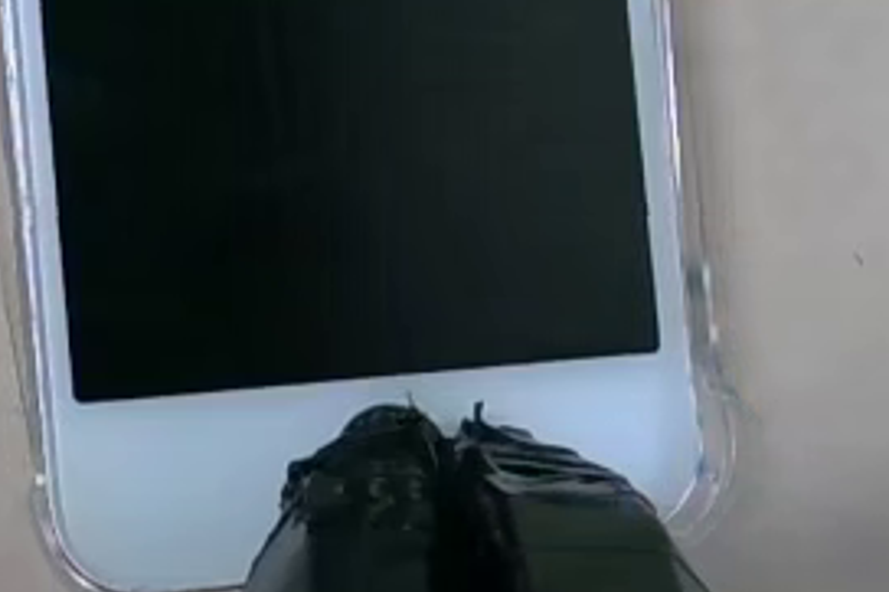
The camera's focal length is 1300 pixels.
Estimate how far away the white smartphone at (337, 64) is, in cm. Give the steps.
Real size ~ 5.9 cm
Edges: (2, 104), (664, 26)
Apparent size = sqrt((664 - 2)**2 + (104 - 26)**2) = 667 px
Depth = focal length * real size / apparent size = 1300 * 5.9 / 667 = 11.5 cm
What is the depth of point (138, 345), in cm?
11.0
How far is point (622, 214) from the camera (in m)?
0.12
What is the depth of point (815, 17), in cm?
11.6
